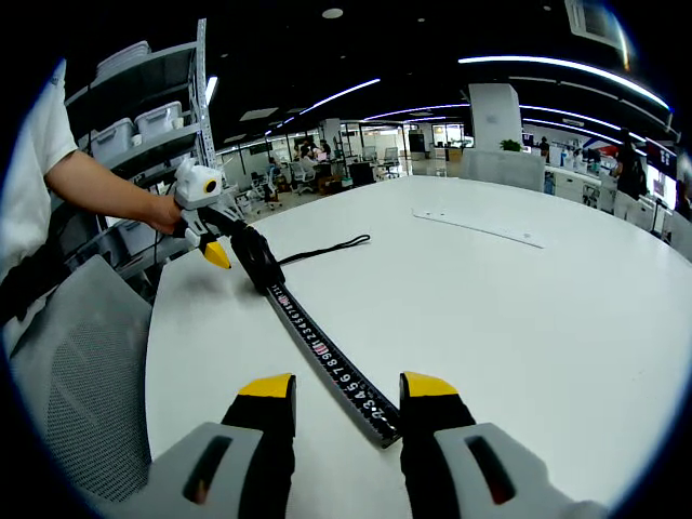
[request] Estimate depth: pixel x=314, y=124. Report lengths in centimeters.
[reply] 528.9 cm from the camera.
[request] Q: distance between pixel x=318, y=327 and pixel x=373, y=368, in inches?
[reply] Somewhere around 2.7 in.
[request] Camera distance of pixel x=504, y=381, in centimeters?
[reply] About 13.7 cm.
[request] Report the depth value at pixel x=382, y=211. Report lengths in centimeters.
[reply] Maybe 57.2 cm.
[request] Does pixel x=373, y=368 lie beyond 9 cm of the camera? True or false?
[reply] true
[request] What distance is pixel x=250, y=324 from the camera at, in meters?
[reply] 0.252 m, roughly.
